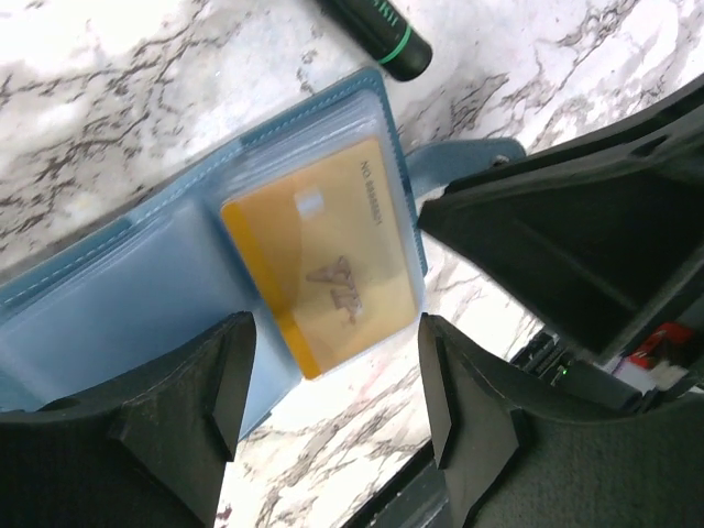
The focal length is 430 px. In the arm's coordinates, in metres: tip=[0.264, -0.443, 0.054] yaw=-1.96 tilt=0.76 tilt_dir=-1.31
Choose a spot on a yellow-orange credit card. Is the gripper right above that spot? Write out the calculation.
Yellow-orange credit card: pixel (316, 237)
Going straight down, the gripper lands at: (316, 309)
Error right in the image ≈ 0.000 m
Error up in the image ≈ 0.029 m
Image right, in the arm's axes = (cos(yaw), sin(yaw)) = (cos(-1.96), sin(-1.96)) = (-0.379, -0.925)
Image up, in the arm's axes = (-sin(yaw), cos(yaw)) = (0.925, -0.379)
Move = error right × image right + error up × image up = 0.000 × (-0.379, -0.925) + 0.029 × (0.925, -0.379) = (0.027, -0.011) m
Target = tip + move = (0.264, -0.443) + (0.027, -0.011) = (0.291, -0.454) m
Distance to move = √(0.027² + (-0.011)²) = 0.029 m
Lined up (within 0.02 m)? 0.029 ≥ 0.02, so no
